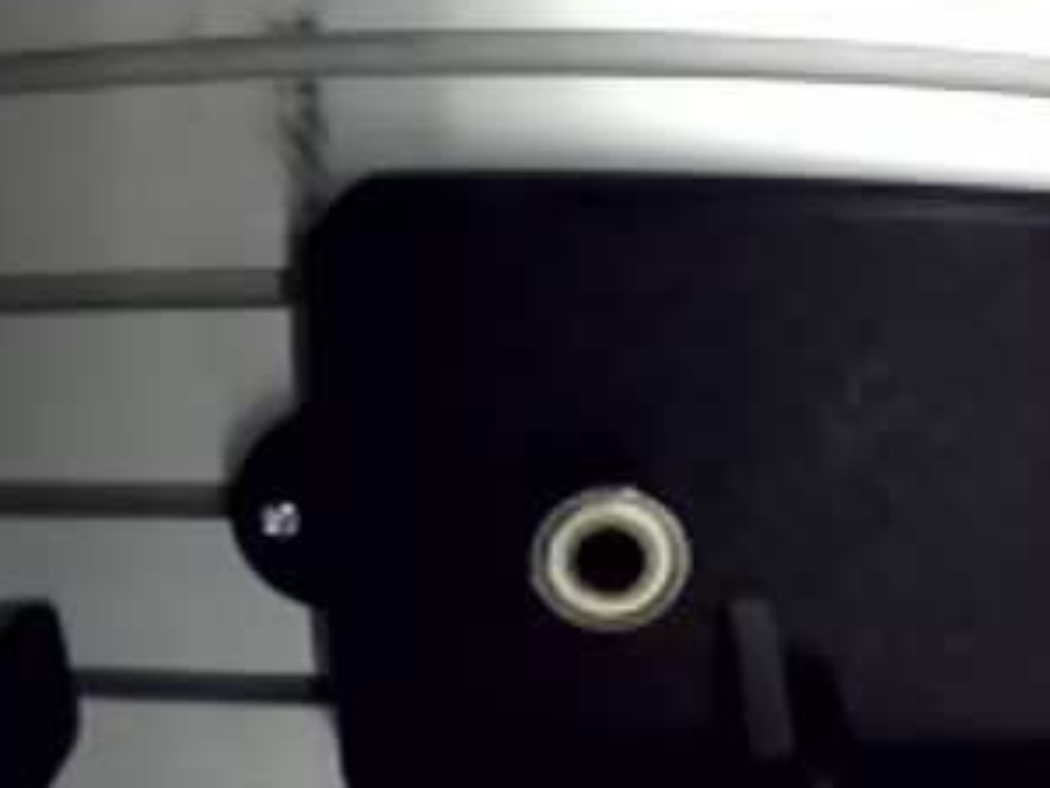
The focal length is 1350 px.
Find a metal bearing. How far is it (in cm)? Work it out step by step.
Position in the image: (607, 548)
Edge pixels: (533, 558), (687, 558)
Apparent size = 687 − 533 = 154 px
Physical size ≈ 3.3 cm
Depth = focal length × physical size / apparent size = 1350 × 3.3 / 154 = 28.9 cm
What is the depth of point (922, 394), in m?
0.293
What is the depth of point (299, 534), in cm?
29.3
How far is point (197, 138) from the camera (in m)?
0.268
